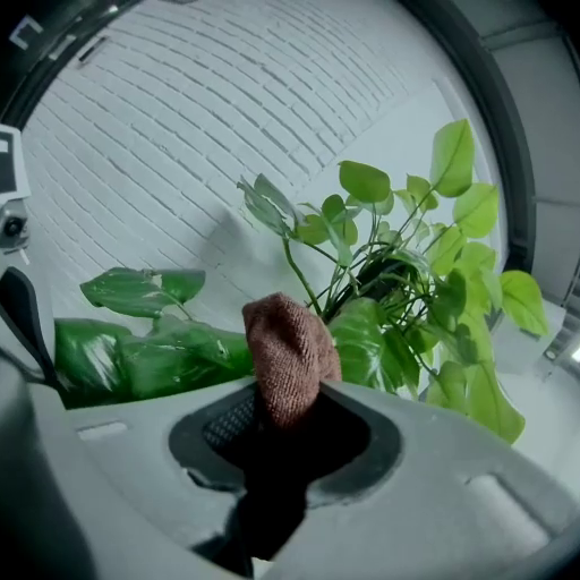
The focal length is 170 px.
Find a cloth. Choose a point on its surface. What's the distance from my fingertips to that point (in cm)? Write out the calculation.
Where the fingertips would meet: pixel (279, 370), depth ≈ 10.7 cm
Cloth: pixel (290, 354), depth ≈ 8.6 cm
Ahead = object depth − fingertip depth = 8.6 − 10.7 = -2.1 cm
Right of the fingertips ≈ 0.7 cm
Down from the fingertips ≈ -1.9 cm
Total distance = √(ahead² + right² + down²) = √((-2.1)² + 0.7² + (-1.9)²) = 2.9 cm
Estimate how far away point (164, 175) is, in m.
0.40
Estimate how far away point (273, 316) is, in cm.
10.0
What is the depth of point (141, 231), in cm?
43.5
